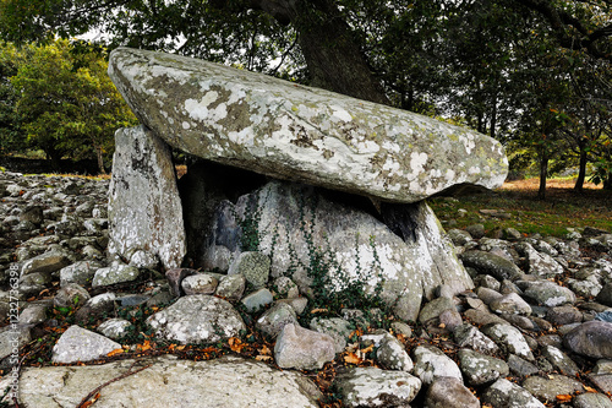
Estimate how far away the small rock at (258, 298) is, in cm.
395.9
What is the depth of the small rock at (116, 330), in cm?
331.1
